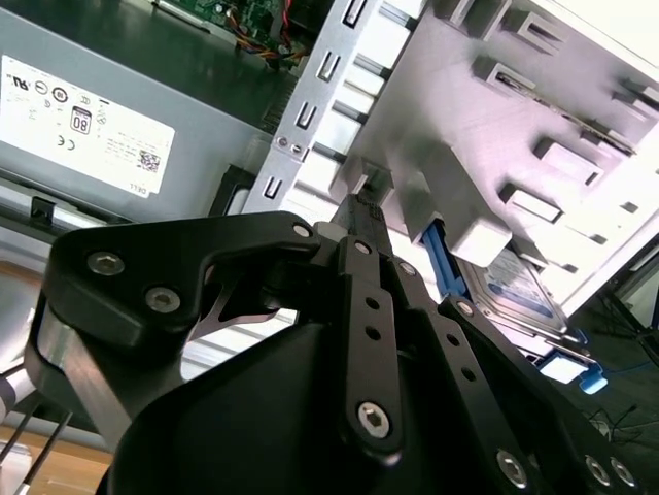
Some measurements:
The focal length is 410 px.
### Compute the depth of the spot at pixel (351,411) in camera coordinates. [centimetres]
6.4 centimetres

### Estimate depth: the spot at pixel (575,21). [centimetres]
29.7 centimetres

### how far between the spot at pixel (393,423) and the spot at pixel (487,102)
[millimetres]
323 millimetres

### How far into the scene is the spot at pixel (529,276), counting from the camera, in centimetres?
33.7 centimetres

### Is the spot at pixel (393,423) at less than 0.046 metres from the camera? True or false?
false

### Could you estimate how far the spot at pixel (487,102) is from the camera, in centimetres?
32.9 centimetres

